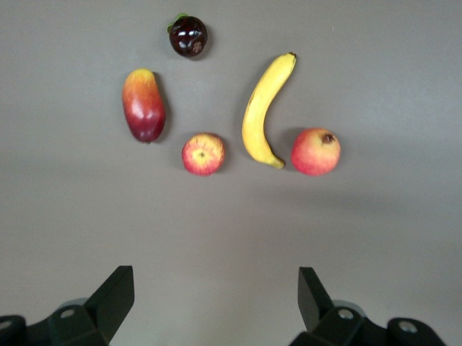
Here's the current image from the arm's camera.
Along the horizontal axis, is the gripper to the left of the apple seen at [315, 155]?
Yep.
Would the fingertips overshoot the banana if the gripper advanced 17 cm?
Nope.
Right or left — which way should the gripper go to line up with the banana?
right
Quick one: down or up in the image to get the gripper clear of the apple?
down
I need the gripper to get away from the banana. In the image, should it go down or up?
down
